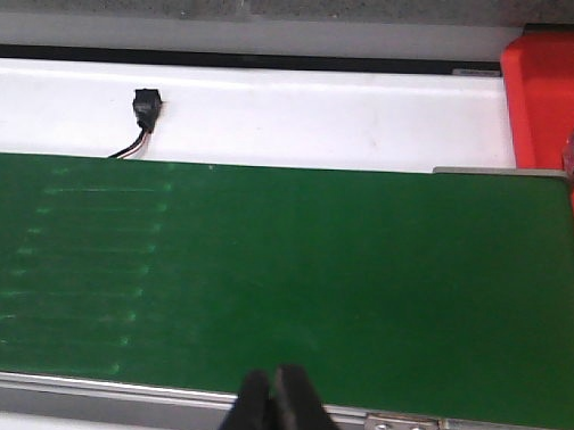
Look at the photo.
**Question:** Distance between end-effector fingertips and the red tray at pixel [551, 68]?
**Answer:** Close to 44.9 cm.

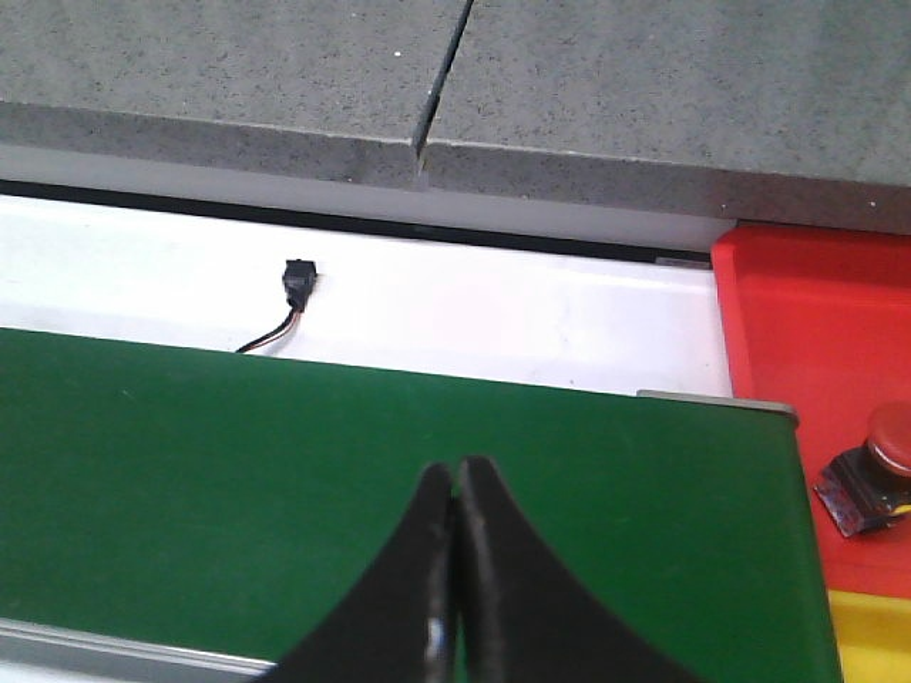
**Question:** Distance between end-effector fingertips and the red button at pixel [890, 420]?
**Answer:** Close to 30.7 cm.

